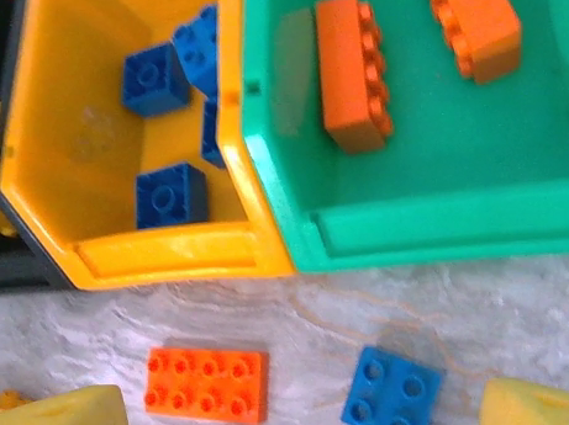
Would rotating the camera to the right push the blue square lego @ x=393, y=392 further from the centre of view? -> no
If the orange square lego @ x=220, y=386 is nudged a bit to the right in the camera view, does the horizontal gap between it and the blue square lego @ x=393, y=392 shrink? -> yes
